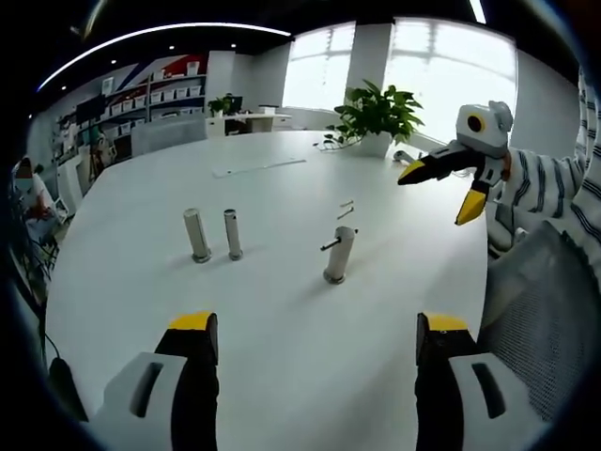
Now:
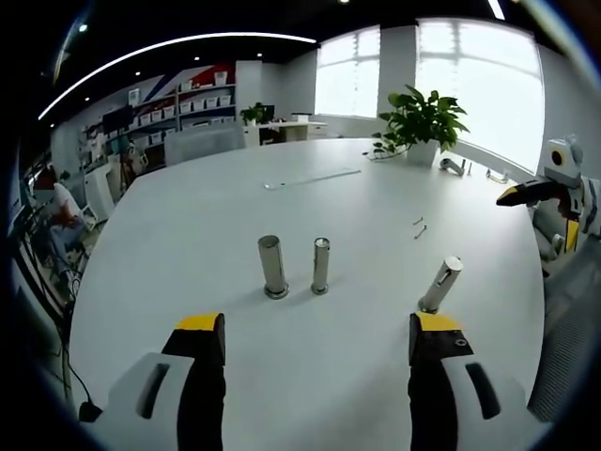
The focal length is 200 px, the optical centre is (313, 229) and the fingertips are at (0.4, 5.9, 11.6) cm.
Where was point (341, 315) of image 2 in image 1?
[250, 276]
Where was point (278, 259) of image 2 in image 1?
[199, 228]
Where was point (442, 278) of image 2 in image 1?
[329, 244]
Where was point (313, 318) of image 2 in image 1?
[226, 279]
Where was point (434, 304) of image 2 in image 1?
[338, 273]
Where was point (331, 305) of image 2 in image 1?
[244, 269]
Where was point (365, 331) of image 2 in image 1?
[269, 290]
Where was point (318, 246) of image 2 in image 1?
[227, 216]
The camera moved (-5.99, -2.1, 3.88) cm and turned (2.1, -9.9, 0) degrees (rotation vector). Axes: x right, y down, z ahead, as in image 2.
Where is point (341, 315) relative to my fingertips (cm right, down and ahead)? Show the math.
Match in image 1: (250, 276)
Lens distortion: too large to triangulate
Estimated depth ≈ 17.7 cm
Right of the camera ≈ 2.7 cm
Down from the camera ≈ 8.2 cm
Offset = (right, down, depth) − fingertips = (2.7, 8.2, 17.7) − (0.4, 5.9, 11.6) = (2.3, 2.3, 6.1) cm
Would closing now pinch that exact spot? no
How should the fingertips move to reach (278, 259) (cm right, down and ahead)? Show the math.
Match in image 1: (199, 228)
Lens distortion: too large to triangulate
Estimated depth ≈ 17.4 cm
Right of the camera = (x − centre x) × depth / focal length = (278 − 313) × 17.4 / 200 = -3.0 cm
Down from the camera = (y − centre y) × depth / focal length = (259 − 229) × 17.4 / 200 = 2.6 cm
Offset = (right, down, depth) − fingertips = (-3.0, 2.6, 17.4) − (0.4, 5.9, 11.6) = (-3.4, -3.3, 5.8) cm
Would closing now pinch that exact spot? no
